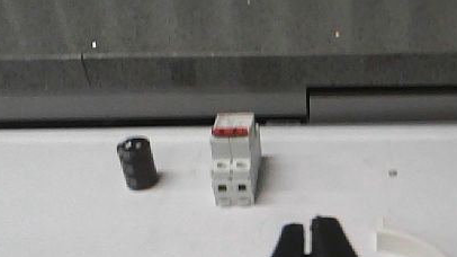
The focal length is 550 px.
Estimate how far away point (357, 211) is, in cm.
49.5
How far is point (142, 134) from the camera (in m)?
0.613
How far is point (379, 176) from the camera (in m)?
0.535
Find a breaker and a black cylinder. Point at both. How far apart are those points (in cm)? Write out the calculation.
Breaker: pixel (235, 147), depth: about 48.8 cm
Black cylinder: pixel (135, 152), depth: about 50.9 cm
Difference in the image plane: about 9.4 cm
Depth difference = 50.9 - 48.8 = 2.1 cm
Distance = sqrt(difference in the image plane^2 + depth difference^2) = sqrt(9.4^2 + 2.1^2) = 9.6 cm
